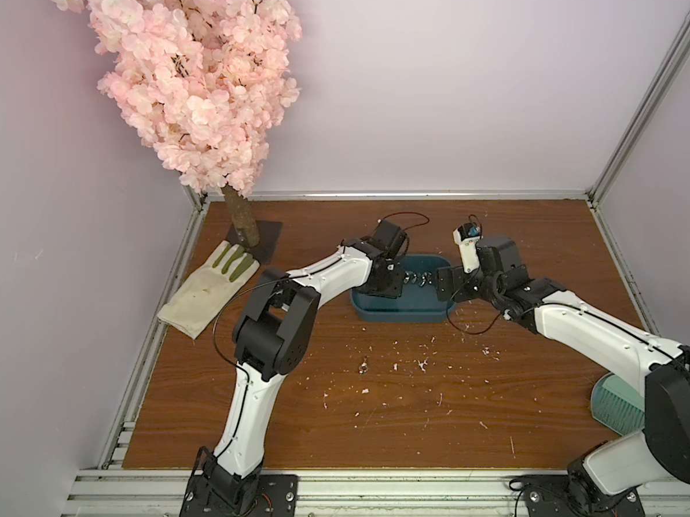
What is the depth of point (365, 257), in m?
0.737
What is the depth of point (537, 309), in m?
0.606
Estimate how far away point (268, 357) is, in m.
0.567
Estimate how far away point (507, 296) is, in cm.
65.9
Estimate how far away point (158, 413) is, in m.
0.860
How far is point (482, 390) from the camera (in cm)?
87.4
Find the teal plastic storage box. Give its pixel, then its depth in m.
(418, 271), 1.045 m
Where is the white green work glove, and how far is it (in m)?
(216, 282), 1.047 m
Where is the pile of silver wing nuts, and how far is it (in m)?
(419, 278), 1.043 m
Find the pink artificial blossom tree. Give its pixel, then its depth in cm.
(198, 71), 68.4 cm
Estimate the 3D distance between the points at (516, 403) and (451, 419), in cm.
14.2
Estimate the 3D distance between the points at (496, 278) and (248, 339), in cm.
39.0
